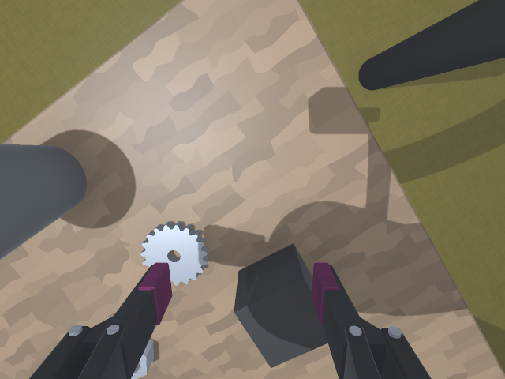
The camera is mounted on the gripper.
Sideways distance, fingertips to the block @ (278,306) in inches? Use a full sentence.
The side-to-side move that centers the gripper on the block @ (278,306) is 0.9 in right.
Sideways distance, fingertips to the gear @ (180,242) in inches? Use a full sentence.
The side-to-side move that centers the gripper on the gear @ (180,242) is 2.0 in left.
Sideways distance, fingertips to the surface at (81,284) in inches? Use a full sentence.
The side-to-side move that centers the gripper on the surface at (81,284) is 5.5 in left.
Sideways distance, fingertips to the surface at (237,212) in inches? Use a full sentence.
The side-to-side move that centers the gripper on the surface at (237,212) is 0.3 in left.
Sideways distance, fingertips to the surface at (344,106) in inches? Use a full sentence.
The side-to-side move that centers the gripper on the surface at (344,106) is 2.8 in right.
